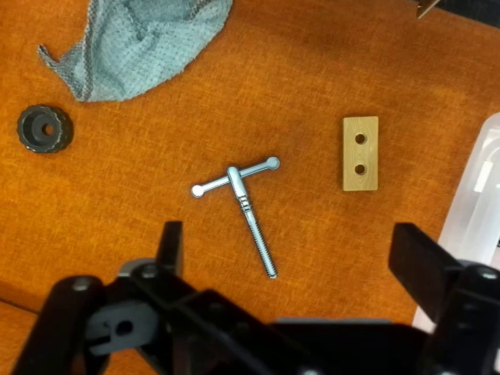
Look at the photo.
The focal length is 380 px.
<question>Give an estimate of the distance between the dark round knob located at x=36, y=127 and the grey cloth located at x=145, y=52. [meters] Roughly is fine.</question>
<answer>Somewhere around 0.18 m.</answer>
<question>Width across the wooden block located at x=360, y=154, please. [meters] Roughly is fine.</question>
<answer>I'd put it at 0.04 m.</answer>
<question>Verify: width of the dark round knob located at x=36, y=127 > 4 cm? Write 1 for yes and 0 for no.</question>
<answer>1</answer>
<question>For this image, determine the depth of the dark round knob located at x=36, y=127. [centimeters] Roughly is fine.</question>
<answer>I'd say 50 cm.</answer>
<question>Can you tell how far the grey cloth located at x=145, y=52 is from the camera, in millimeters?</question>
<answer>The camera is 456 mm from the grey cloth located at x=145, y=52.</answer>
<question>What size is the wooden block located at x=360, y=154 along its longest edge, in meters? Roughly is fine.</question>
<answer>0.09 m.</answer>
